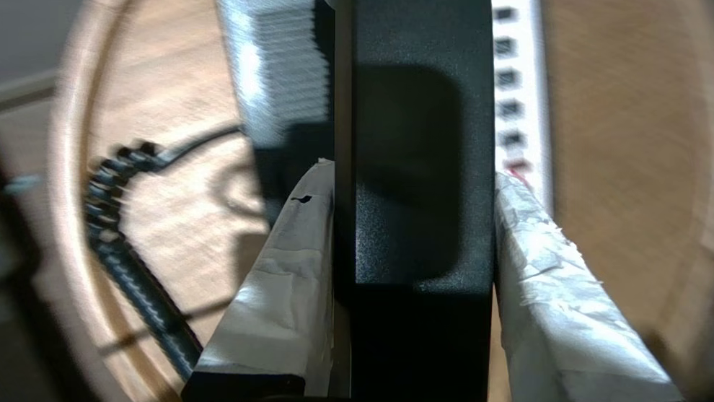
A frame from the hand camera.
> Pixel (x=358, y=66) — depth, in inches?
Around 3.7 in
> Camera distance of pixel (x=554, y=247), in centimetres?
Around 8.5 cm
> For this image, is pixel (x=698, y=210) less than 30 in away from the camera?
Yes
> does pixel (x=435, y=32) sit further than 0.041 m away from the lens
Yes
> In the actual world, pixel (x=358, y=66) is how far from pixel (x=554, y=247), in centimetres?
Around 5.2 cm
